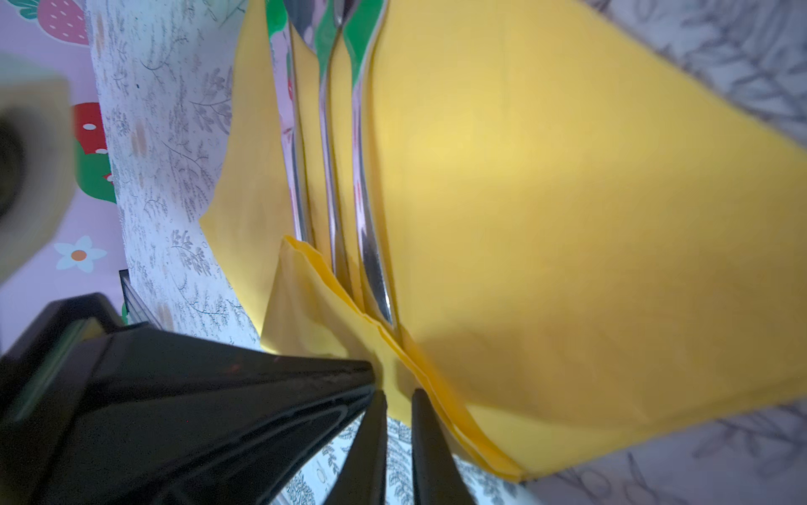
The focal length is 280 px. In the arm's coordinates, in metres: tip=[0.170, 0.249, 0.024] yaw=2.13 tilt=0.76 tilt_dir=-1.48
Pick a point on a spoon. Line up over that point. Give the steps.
Spoon: at (315, 16)
Going straight down, the gripper lands at: (409, 396)
Gap right in the image ≈ -0.042 m
Gap up in the image ≈ 0.128 m
Image right, in the arm's axes = (cos(yaw), sin(yaw)) = (cos(2.13), sin(2.13)) = (-0.531, 0.848)
Image up, in the arm's axes = (-sin(yaw), cos(yaw)) = (-0.848, -0.531)
Move = gap right * image right + gap up * image up = -0.042 * (-0.531, 0.848) + 0.128 * (-0.848, -0.531) = (-0.086, -0.104) m
Target = tip + move = (0.170, 0.249) + (-0.086, -0.104) = (0.084, 0.145) m
Length of the move = sqrt((-0.086)^2 + (-0.104)^2) = 0.135 m
Lined up already (within 0.02 m)? 0.135 >= 0.02, so no
